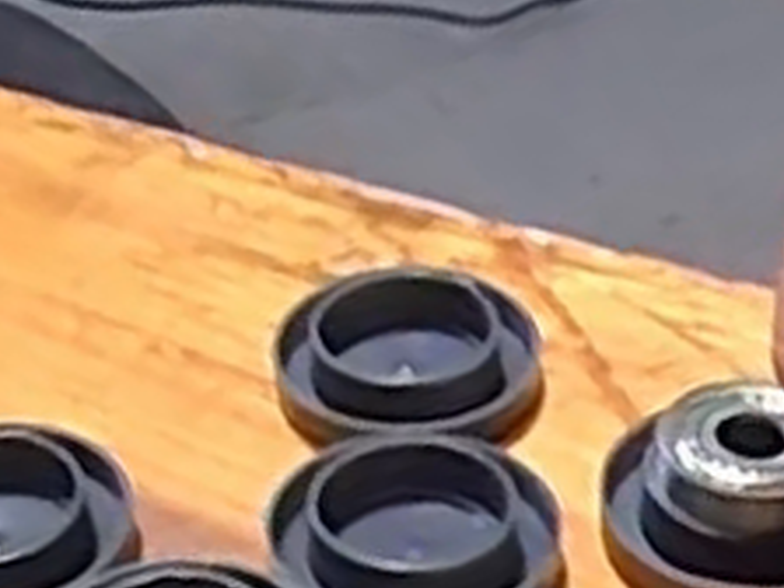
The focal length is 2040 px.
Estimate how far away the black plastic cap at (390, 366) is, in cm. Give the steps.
Edges: (272, 356), (540, 354)
Actual size ~ 3.4 cm
Size in the image = sqrt((540 - 272)**2 + (356 - 354)**2) = 268 px
Distance = focal length * actual size / size in the image = 2040 * 3.4 / 268 = 25.9 cm
